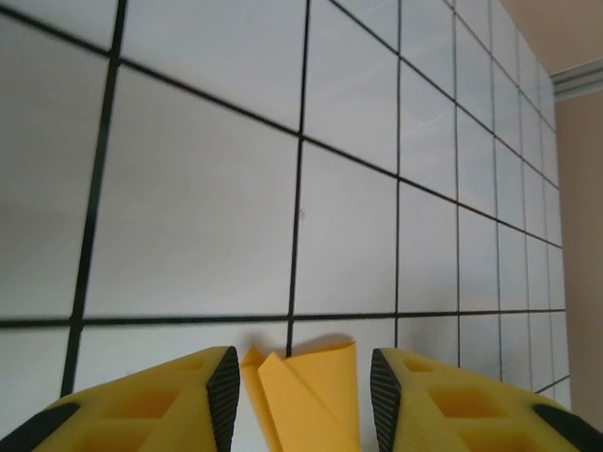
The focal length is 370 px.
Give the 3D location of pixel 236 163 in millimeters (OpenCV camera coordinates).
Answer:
(-30, -31, 179)

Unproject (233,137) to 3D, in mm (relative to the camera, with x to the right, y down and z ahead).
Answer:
(-32, -43, 179)

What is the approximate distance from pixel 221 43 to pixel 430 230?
21.2cm

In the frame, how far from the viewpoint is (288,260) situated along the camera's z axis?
197 millimetres

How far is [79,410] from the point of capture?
62 mm

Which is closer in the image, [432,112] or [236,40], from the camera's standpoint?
[236,40]

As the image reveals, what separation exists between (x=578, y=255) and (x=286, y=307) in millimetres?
654

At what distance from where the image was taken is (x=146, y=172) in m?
0.149

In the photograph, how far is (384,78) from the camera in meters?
0.276

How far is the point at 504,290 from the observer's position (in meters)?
0.411

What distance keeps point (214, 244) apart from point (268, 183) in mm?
45

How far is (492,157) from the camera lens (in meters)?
0.418

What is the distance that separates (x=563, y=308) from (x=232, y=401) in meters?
0.670

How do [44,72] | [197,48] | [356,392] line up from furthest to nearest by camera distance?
[356,392] > [197,48] > [44,72]

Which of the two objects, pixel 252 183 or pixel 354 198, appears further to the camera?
pixel 354 198

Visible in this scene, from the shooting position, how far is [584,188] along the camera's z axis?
64.4 centimetres

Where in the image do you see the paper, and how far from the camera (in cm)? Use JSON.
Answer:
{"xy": [311, 396], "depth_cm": 20.0}

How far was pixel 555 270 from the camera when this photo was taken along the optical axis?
1.870ft
